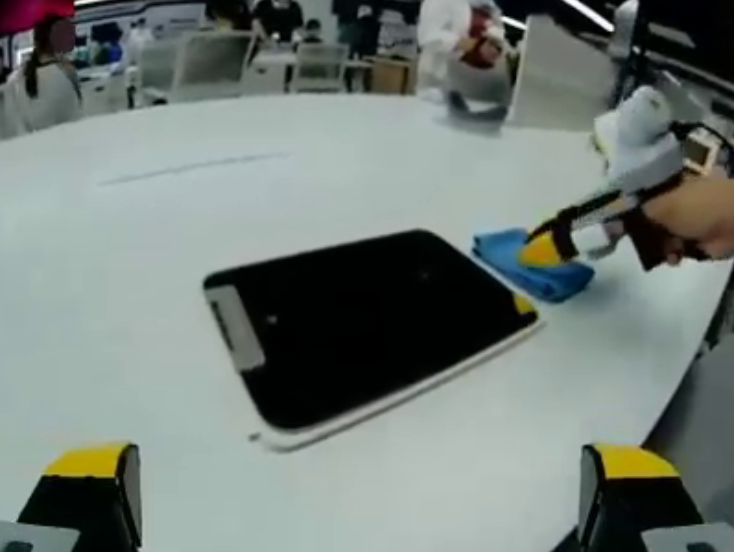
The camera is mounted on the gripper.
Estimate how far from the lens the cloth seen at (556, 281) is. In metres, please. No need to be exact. 0.34 metres
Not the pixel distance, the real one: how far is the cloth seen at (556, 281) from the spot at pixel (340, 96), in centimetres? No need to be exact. 100 centimetres
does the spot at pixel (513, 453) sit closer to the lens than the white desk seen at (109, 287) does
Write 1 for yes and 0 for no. 1
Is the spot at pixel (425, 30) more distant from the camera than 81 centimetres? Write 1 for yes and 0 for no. 1
